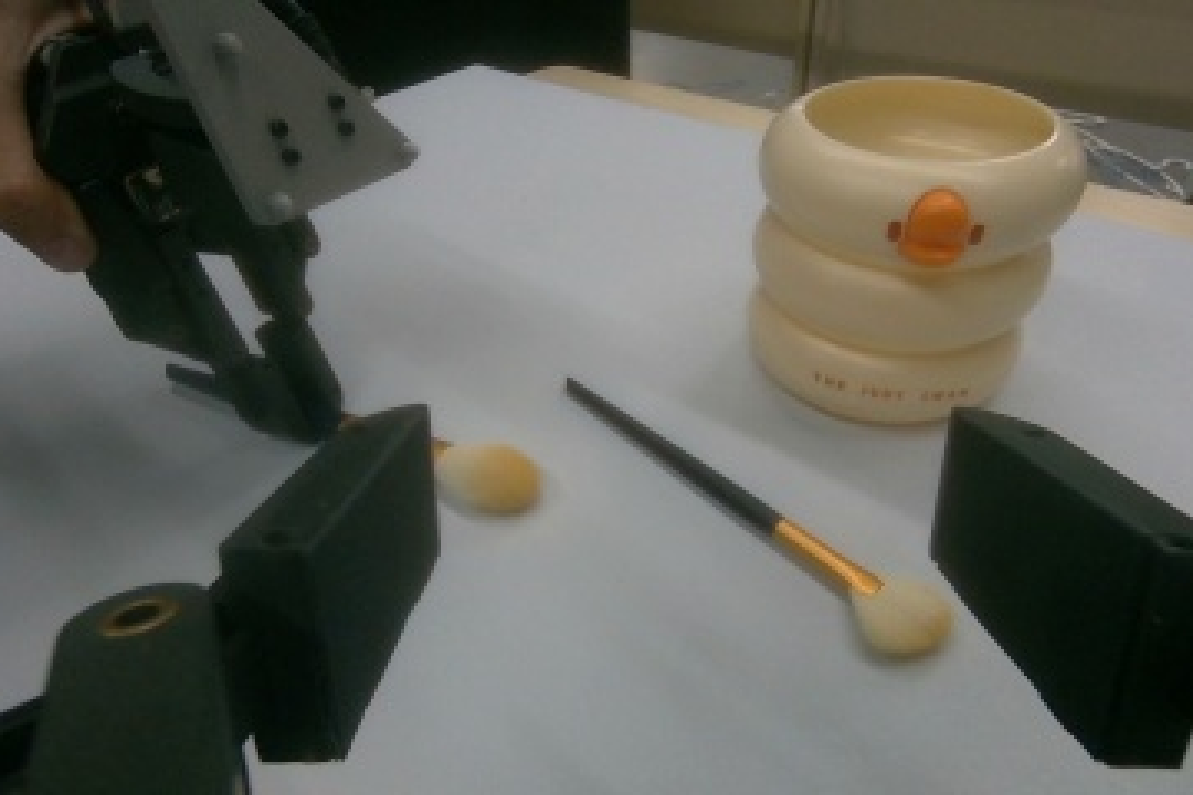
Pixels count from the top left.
For a two-finger grasp, how wide is the cream ribbed holder?
94 millimeters.
